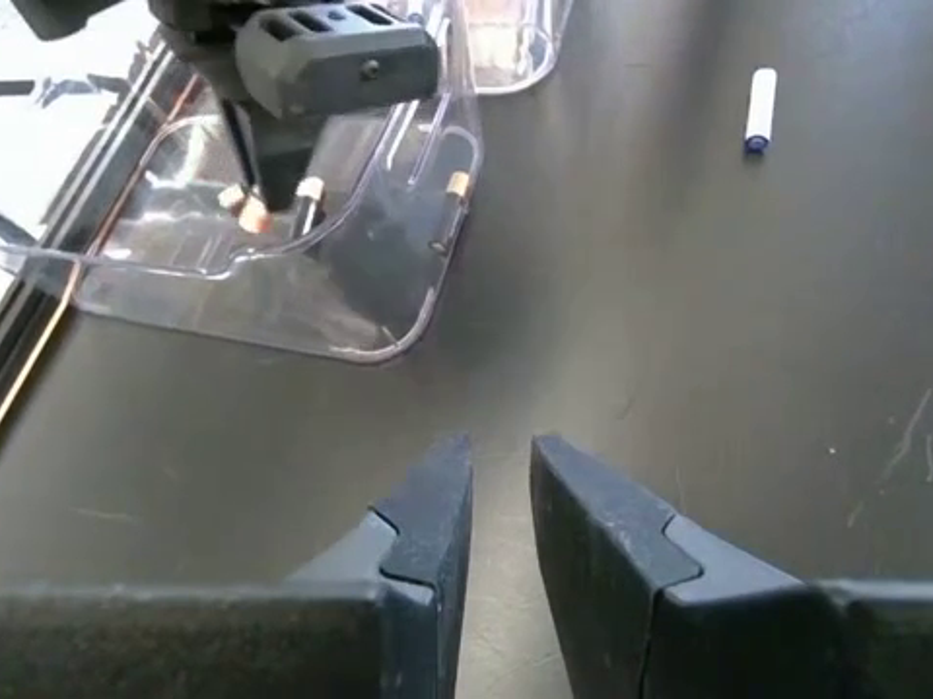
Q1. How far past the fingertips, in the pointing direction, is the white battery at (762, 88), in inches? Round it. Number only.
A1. 9

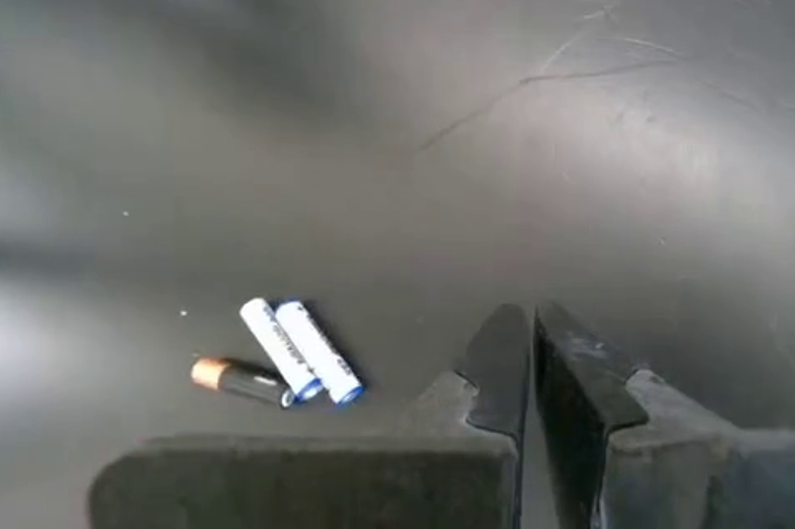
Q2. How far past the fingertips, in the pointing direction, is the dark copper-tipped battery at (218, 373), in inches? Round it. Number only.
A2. 3

